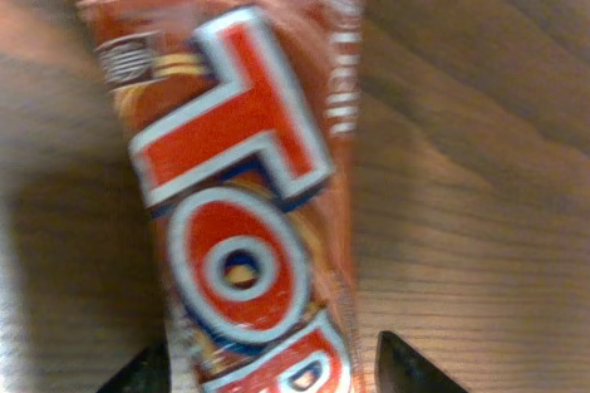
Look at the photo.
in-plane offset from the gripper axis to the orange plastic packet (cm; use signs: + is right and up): (-0.4, 6.6)
